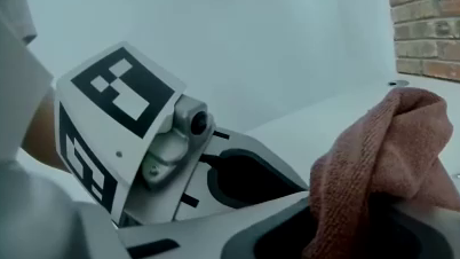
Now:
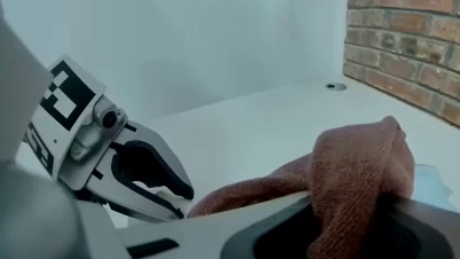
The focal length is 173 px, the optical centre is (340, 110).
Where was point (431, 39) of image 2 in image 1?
out of view
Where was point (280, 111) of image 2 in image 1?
[356, 113]
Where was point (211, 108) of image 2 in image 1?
[280, 122]
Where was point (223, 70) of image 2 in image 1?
[285, 83]
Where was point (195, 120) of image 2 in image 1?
[267, 135]
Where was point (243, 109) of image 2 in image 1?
[315, 117]
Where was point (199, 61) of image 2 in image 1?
[260, 77]
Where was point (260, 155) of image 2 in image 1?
hidden
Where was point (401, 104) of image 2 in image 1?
out of view
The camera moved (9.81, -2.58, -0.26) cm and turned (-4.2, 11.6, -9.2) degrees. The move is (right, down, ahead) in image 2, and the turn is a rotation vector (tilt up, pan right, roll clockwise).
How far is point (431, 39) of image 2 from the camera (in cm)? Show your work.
Match in image 1: out of view, so can't triangulate
Depth ≈ 36.2 cm
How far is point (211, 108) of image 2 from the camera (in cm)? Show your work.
Match in image 1: (280, 122)
Lens distortion: too large to triangulate
Depth ≈ 38.7 cm
